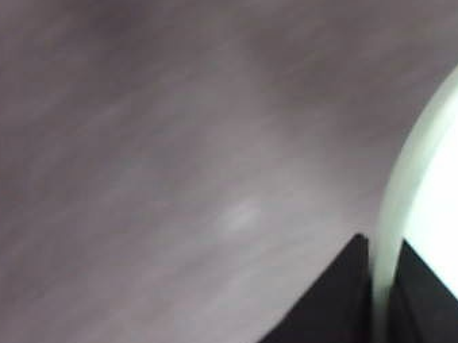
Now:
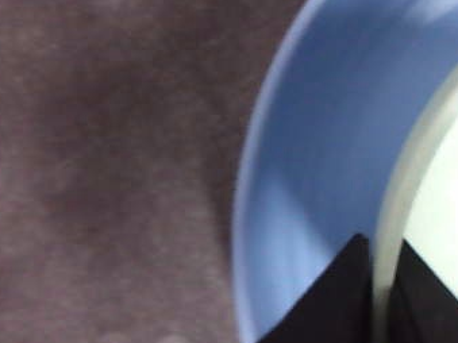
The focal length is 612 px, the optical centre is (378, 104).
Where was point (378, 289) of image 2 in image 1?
on the gripper
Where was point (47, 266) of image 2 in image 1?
[447, 18]
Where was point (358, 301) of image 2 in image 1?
on the gripper
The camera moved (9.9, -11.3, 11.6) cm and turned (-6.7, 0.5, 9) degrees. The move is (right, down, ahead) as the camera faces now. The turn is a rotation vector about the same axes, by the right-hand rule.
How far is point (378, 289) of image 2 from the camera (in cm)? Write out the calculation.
Match in image 1: it moves with the camera, so can't triangulate
Depth by eye ≈ 9.8 cm
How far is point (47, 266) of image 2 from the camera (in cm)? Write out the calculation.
Match in image 1: (447, 18)
Lens distortion: small
Without the rotation = (447, 18) rotated by (6.7, -0.5, -9) degrees = (423, -66)
Parallax in x = 423 - 47 = 376 px
Pixels from centre = 423 - 378 = 45 px
Depth = (focal length * move right - pixels from centre * move ahead) / parallax = (612 * 9.9 - 45 * 11.6) / 376 = (6058.8 - 522) / 376 = 5536.8 / 376 = 14.7 cm
